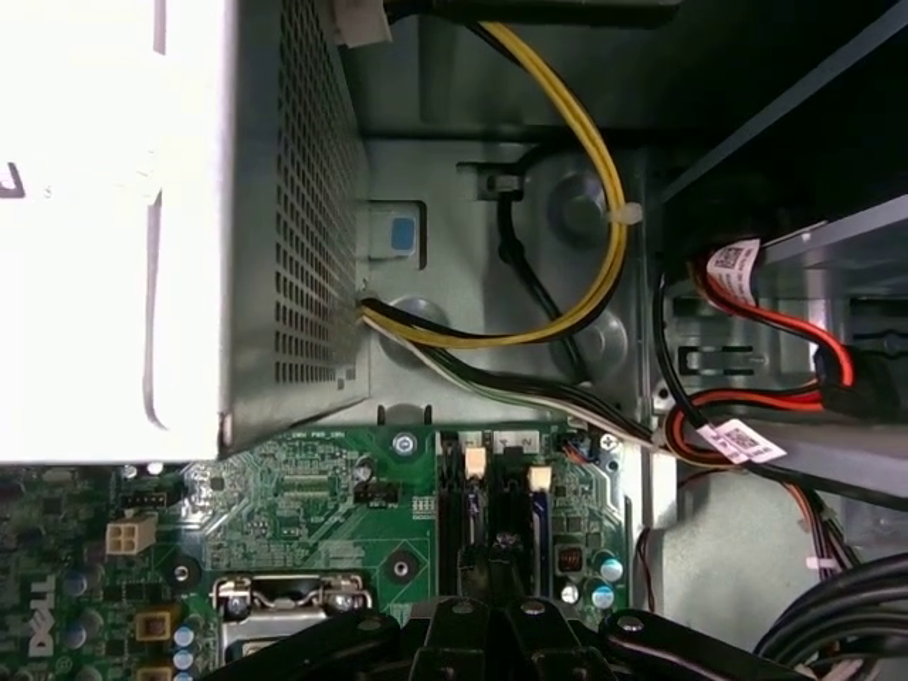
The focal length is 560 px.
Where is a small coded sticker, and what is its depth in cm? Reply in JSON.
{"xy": [729, 266], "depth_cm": 14.9}
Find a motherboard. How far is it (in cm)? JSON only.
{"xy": [152, 573], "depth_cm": 19.1}
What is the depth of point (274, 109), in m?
0.077
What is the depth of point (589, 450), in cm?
19.8
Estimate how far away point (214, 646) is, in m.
0.189
